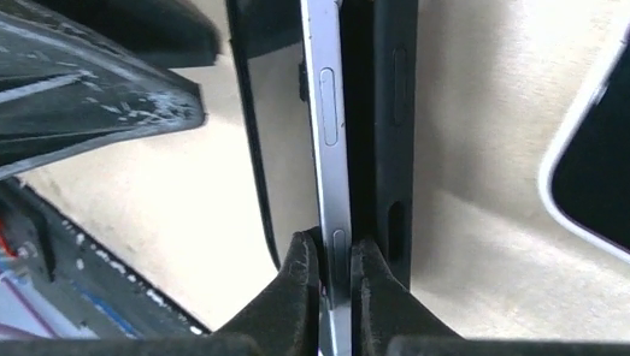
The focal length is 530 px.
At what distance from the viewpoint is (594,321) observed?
146 millimetres

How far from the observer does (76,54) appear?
0.142 metres

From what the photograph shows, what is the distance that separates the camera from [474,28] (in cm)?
13.0

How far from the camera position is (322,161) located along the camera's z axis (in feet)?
0.360

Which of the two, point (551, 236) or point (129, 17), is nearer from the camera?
point (551, 236)

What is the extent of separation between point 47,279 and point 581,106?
41.7cm

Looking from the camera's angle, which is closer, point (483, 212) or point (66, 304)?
point (483, 212)

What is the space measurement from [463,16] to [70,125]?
0.382ft

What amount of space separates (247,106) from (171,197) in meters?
0.100

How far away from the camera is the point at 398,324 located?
0.082m

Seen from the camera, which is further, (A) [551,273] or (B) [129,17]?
(B) [129,17]

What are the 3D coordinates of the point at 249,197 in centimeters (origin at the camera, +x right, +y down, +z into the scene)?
(-2.7, 0.8, 22.1)

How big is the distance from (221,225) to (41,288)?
11.54 inches

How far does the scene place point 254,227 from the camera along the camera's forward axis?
230mm

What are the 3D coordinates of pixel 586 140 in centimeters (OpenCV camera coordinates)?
(6.0, -0.8, 11.2)

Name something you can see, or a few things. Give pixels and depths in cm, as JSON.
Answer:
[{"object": "case", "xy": [398, 72], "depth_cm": 11.2}]

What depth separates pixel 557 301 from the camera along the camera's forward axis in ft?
0.493

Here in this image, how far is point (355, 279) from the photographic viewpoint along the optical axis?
106 mm
